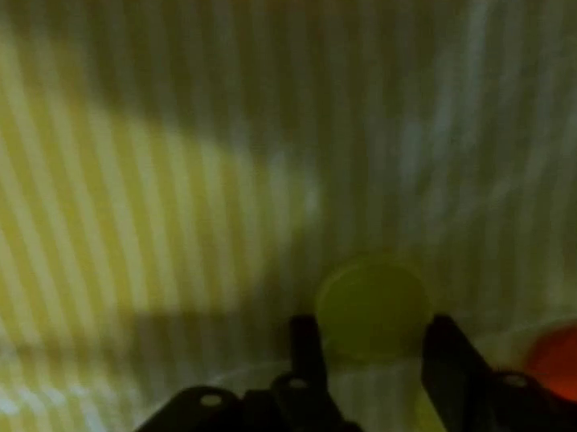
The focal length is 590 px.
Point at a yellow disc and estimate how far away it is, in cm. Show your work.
Location: (372, 297)
Endpoints: (316, 309), (430, 309)
Size in pixels = 430 - 316 = 114 px
Actual size ~ 3.1 cm
Distance from the camera = focal length * actual size / size in pixels = 590 * 3.1 / 114 = 16.0 cm
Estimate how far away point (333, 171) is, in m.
0.145
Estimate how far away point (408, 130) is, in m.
0.141
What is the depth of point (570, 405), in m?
0.127
